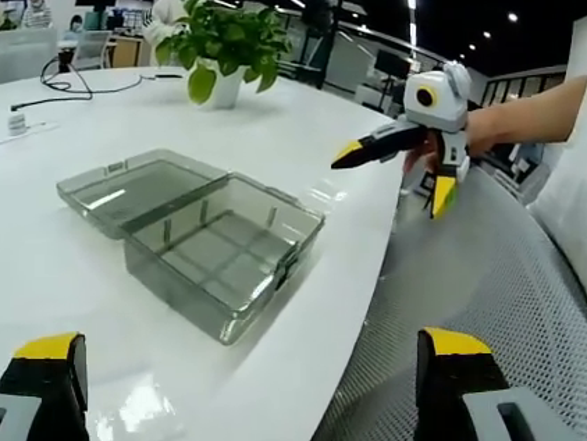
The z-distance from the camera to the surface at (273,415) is 0.16 metres.
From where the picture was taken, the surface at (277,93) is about 1.18 metres away.
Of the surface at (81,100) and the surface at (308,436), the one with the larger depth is the surface at (81,100).
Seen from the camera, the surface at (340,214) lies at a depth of 0.42 metres.
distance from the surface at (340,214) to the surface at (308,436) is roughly 0.31 metres
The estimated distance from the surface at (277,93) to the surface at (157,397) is 1.23 metres.
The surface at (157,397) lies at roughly 0.15 metres from the camera.
